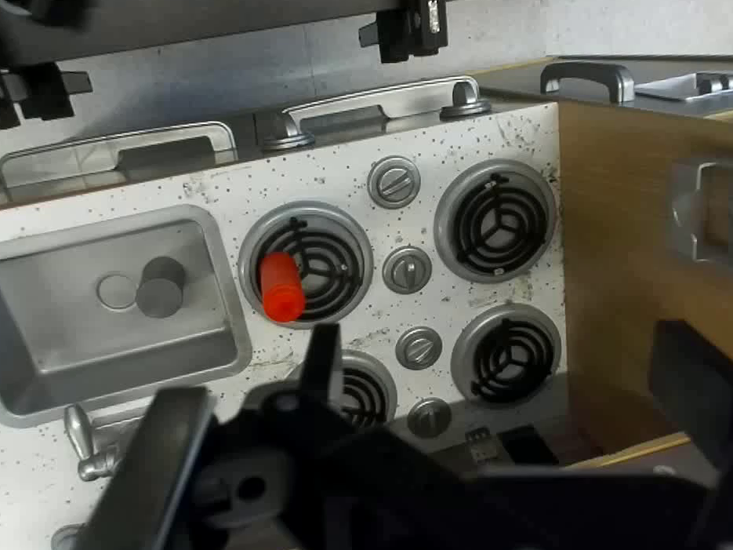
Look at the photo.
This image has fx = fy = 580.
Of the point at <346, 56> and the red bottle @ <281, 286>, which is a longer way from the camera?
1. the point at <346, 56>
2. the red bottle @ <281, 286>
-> 1.
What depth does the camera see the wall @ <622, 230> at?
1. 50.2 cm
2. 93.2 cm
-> 1.
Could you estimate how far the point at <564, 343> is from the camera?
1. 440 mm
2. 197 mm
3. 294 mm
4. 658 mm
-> 4.
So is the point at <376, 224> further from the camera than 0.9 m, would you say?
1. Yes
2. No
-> 2.
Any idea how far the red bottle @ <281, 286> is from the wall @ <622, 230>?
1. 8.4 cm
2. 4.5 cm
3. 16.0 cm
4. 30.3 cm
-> 4.
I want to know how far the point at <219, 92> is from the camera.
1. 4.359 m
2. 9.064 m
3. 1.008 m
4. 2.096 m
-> 3.
